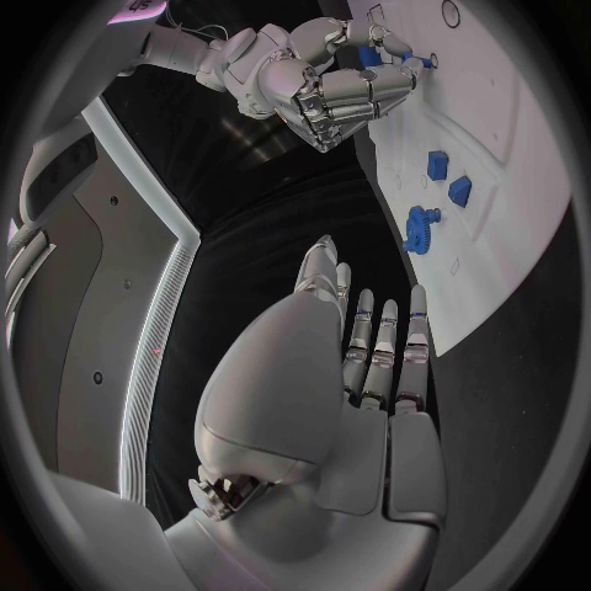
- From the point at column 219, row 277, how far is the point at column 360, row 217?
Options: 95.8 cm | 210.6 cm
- 95.8 cm
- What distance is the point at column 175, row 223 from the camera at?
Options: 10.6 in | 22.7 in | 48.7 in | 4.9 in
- 48.7 in
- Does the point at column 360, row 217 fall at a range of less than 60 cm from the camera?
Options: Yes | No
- No
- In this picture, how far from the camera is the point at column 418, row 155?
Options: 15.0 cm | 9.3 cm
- 15.0 cm
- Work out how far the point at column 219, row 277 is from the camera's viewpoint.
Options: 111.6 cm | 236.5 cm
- 111.6 cm
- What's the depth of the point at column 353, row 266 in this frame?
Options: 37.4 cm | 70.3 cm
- 70.3 cm
